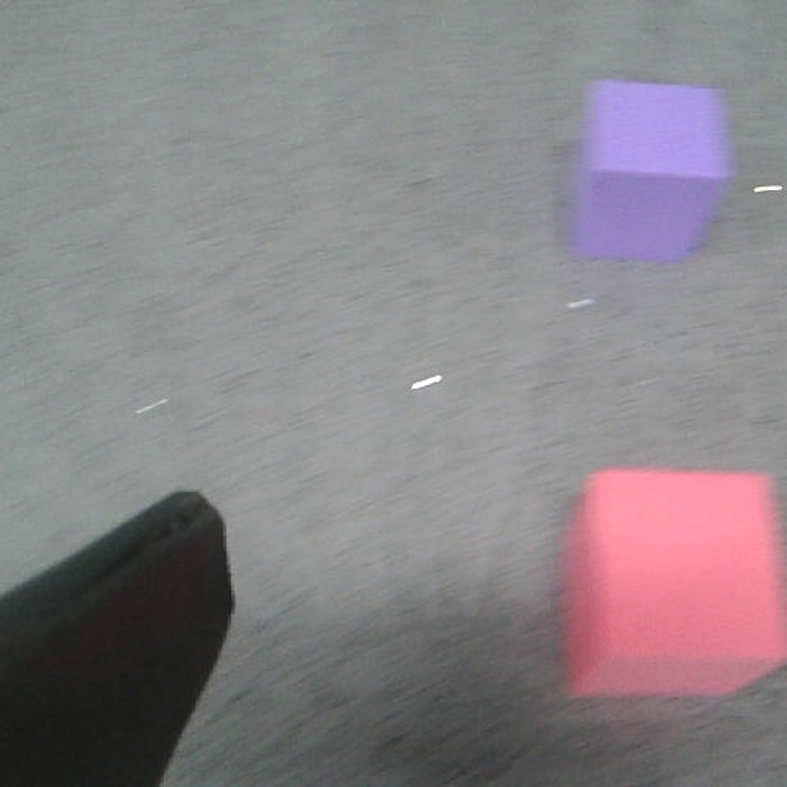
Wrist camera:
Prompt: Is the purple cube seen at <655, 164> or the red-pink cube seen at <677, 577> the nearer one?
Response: the red-pink cube

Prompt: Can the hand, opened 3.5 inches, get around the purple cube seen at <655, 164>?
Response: yes

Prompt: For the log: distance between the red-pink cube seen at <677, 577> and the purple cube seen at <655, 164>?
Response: 7.3 inches

